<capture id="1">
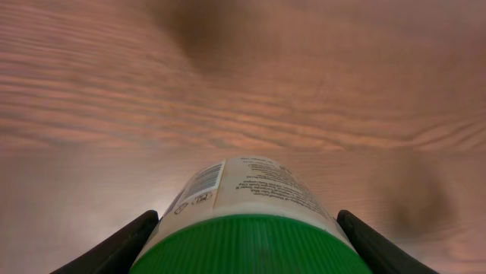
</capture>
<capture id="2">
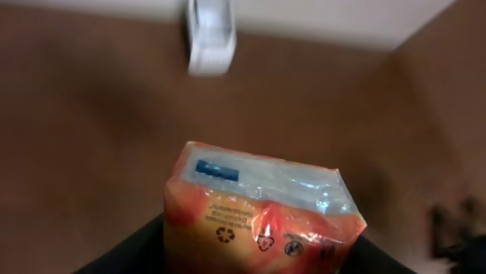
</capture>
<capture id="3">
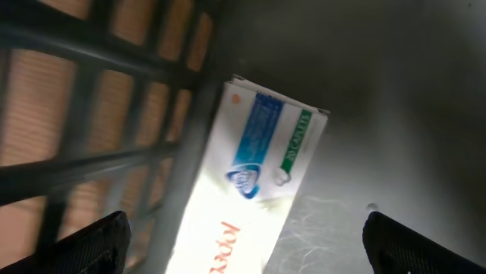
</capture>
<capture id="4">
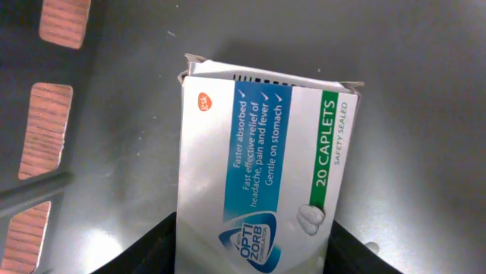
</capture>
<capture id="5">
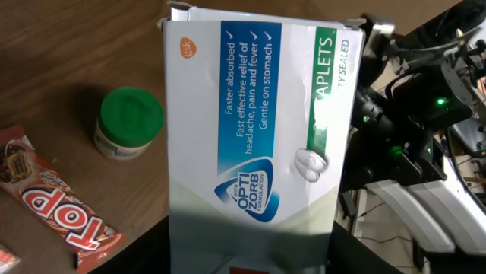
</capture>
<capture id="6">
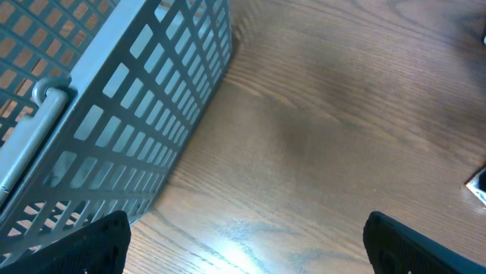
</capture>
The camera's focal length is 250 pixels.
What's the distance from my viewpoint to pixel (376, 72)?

40.8 cm

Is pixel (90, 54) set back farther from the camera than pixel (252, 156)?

no

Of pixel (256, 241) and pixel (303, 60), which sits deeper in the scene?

pixel (303, 60)

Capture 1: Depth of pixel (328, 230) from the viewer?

7.4 cm

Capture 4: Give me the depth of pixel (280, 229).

7.4 cm

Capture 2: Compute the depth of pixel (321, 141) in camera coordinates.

57.8 cm

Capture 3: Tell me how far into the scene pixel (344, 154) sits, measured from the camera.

17.1 cm

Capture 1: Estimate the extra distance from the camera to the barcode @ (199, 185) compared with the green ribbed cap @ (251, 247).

3.4 cm

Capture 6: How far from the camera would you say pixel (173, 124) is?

30.4 cm

